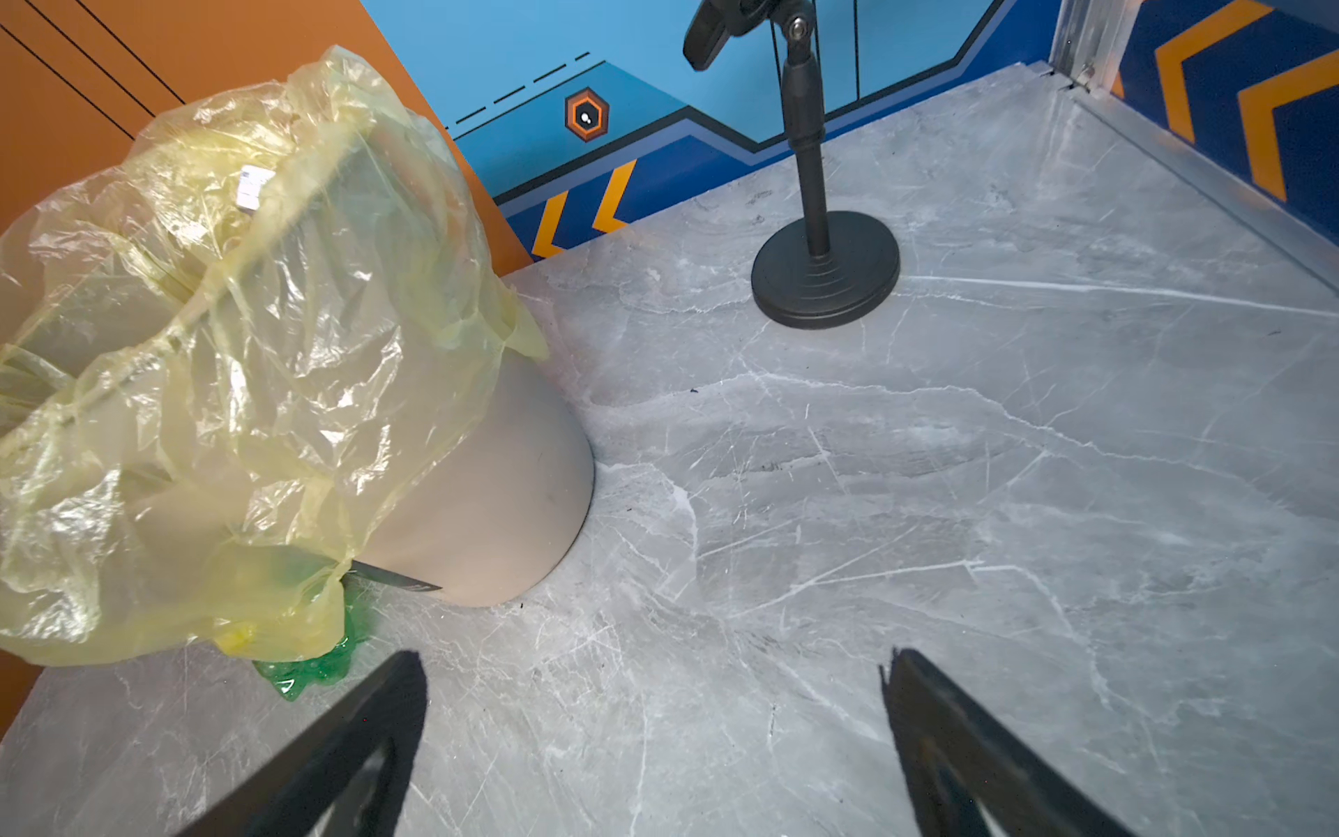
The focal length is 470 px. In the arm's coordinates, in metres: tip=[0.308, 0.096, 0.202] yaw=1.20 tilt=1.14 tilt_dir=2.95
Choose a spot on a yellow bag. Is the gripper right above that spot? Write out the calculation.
Yellow bag: pixel (248, 367)
Going straight down, the gripper lands at: (791, 734)
Offset right in the picture ≈ -0.111 m
Offset up in the picture ≈ 0.078 m
Picture right, in the arm's axes = (cos(yaw), sin(yaw)) = (cos(1.20), sin(1.20)) = (0.362, 0.932)
Picture up, in the arm's axes = (-sin(yaw), cos(yaw)) = (-0.932, 0.362)
Move = offset right * picture right + offset up * picture up = -0.111 * (0.362, 0.932) + 0.078 * (-0.932, 0.362) = (-0.113, -0.075) m
Goal = tip + move = (0.308, 0.096) + (-0.113, -0.075) = (0.195, 0.021) m
Distance to move = sqrt((-0.113)^2 + (-0.075)^2) = 0.136 m
Lined up (within 0.02 m)? 0.136 >= 0.02, so no
